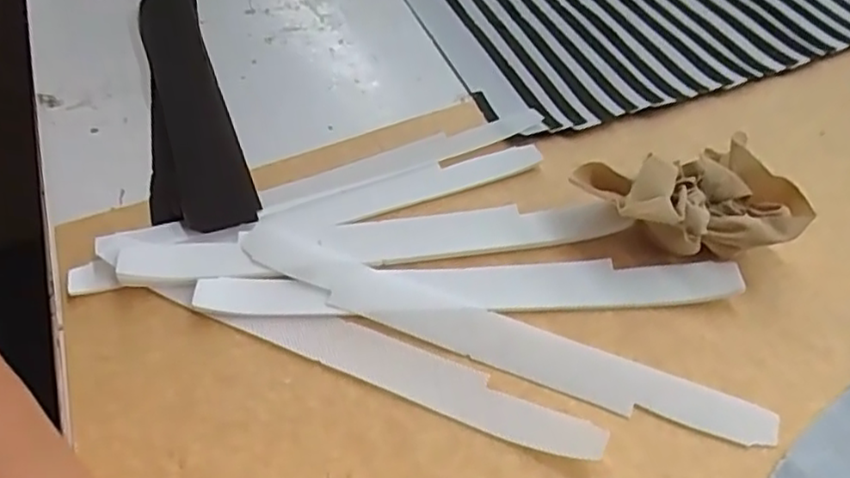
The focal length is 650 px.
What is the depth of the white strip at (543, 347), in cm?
30.7
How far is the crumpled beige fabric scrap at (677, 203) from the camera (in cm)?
33.0
